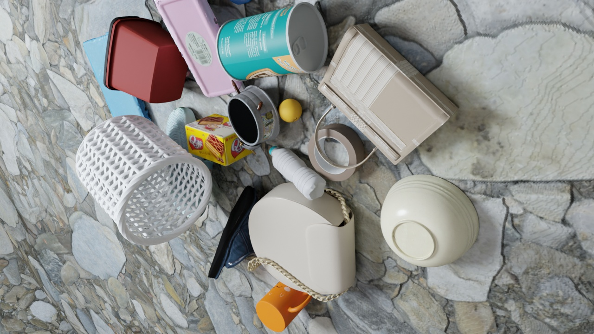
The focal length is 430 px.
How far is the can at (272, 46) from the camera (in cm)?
65.8
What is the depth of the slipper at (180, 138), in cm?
93.0
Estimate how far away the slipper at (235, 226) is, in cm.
92.2
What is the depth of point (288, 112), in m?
0.708
